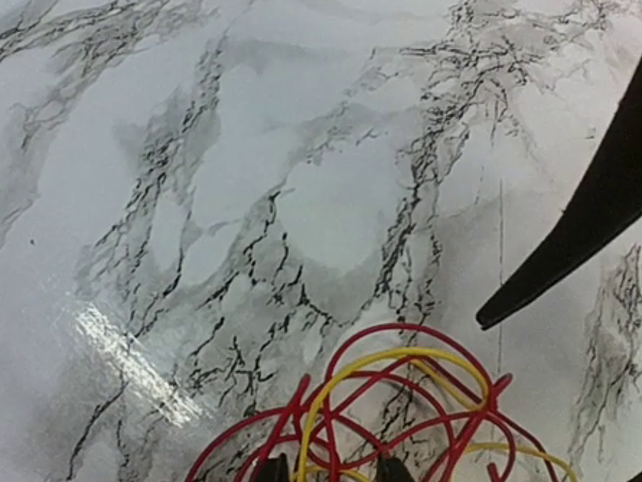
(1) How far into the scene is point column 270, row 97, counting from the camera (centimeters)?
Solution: around 19.6 cm
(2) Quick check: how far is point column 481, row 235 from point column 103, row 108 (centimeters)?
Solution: around 16.1 cm
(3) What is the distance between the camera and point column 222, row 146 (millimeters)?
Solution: around 182 mm
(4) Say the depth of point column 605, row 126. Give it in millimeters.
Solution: around 244 mm
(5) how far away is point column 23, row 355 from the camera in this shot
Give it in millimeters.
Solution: around 135 mm
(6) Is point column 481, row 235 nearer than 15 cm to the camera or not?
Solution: no
